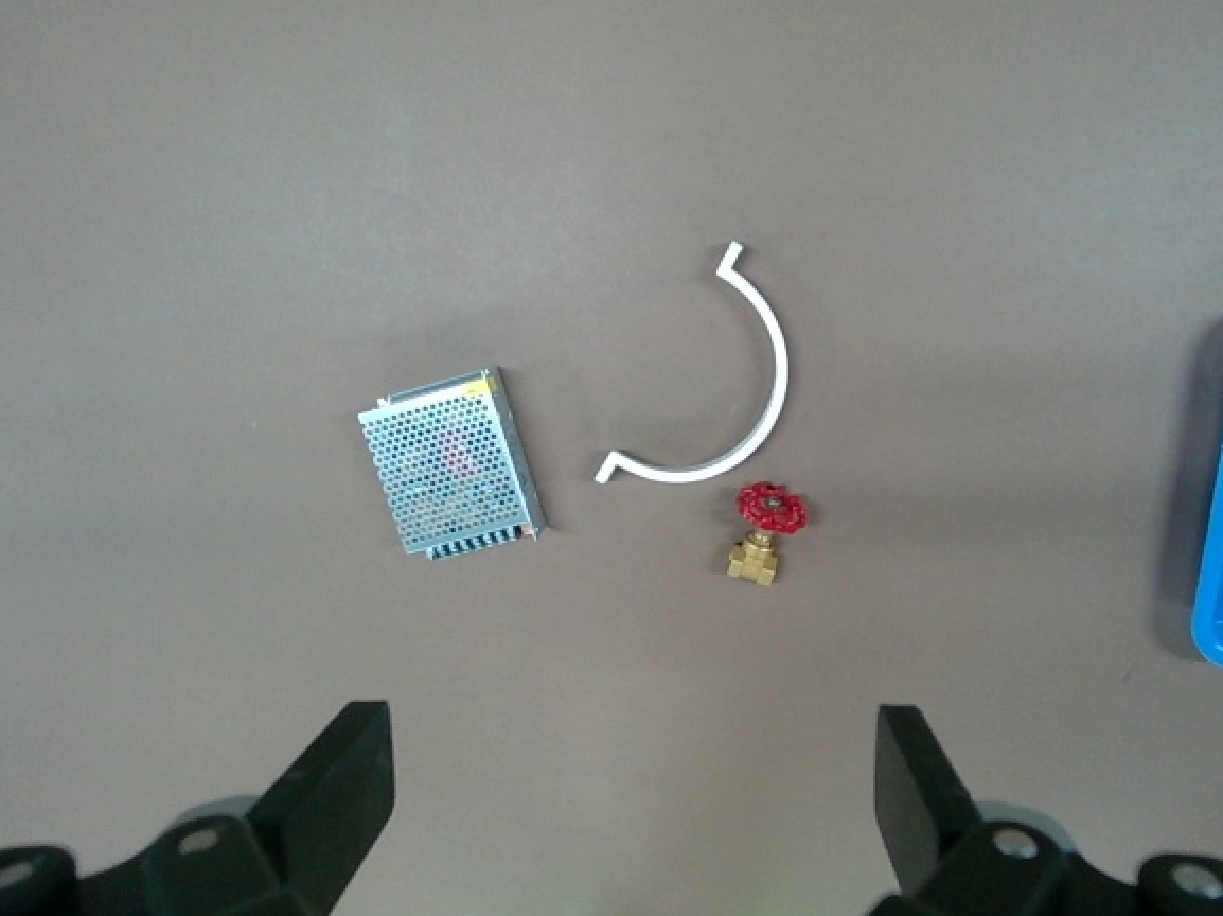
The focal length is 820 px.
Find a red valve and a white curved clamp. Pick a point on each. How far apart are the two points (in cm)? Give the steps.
Red valve: at (770, 505), depth: about 59.2 cm
White curved clamp: at (619, 461), depth: about 60.1 cm
Gap across the image: about 11.3 cm
Depth gap = 60.1 - 59.2 = 0.9 cm
Distance = sqrt(gap across the image^2 + depth gap^2) = sqrt(11.3^2 + 0.9^2) = 11.3 cm
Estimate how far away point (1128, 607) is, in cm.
62.7
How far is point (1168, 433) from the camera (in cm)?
60.2
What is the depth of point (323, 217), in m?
0.602
